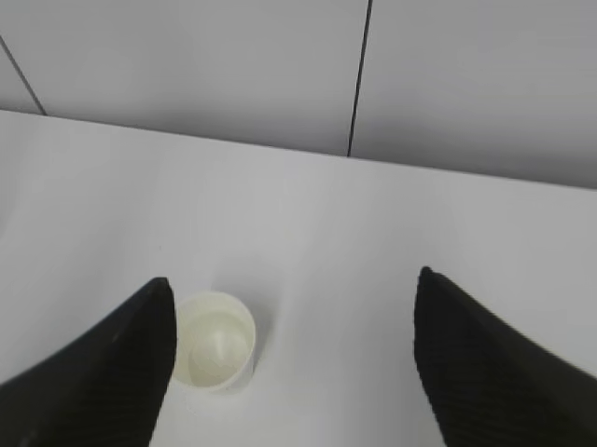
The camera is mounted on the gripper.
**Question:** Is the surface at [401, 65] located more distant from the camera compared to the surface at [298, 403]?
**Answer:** yes

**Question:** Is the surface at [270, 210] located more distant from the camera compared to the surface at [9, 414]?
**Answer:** yes

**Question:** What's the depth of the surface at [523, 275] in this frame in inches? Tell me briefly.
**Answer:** The surface at [523, 275] is at a depth of 18.3 inches.

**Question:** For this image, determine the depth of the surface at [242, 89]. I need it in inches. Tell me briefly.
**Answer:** From where the picture was taken, the surface at [242, 89] is about 21.1 inches away.

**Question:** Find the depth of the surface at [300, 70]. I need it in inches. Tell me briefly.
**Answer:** Seen from the camera, the surface at [300, 70] lies at a depth of 19.6 inches.

